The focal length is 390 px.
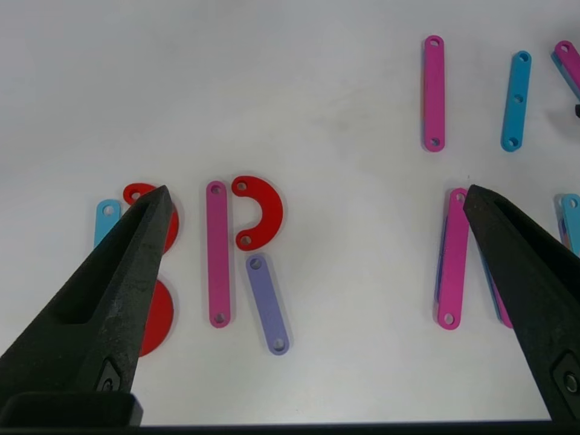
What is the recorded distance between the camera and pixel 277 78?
0.396 metres

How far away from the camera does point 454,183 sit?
379 millimetres

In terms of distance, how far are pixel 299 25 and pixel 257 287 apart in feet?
0.920

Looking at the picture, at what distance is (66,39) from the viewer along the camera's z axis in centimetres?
39.2

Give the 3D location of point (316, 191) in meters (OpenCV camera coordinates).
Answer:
(0.025, -0.024, 0.369)

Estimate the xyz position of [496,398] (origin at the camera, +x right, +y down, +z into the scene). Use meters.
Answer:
(0.178, 0.156, 0.333)

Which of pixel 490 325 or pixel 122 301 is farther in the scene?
pixel 490 325

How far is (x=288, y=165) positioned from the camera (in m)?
0.373

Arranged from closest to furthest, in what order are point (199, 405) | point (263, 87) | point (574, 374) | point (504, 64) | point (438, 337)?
point (574, 374), point (199, 405), point (438, 337), point (263, 87), point (504, 64)

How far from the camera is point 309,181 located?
371mm

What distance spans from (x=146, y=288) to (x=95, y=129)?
1.066ft

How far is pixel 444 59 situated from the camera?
0.415m

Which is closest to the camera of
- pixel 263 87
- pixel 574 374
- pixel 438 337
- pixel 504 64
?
pixel 574 374

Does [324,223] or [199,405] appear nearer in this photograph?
[199,405]

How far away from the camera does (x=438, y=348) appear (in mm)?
340

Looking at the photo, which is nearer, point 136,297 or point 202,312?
point 136,297

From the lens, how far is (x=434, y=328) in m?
0.344

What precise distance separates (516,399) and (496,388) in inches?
0.75

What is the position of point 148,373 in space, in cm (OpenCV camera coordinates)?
(-11.6, 12.8, 32.0)

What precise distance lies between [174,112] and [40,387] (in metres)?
0.349

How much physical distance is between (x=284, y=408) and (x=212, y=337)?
8.3cm

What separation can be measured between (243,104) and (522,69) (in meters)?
0.299

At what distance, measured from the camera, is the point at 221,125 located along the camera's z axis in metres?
0.379
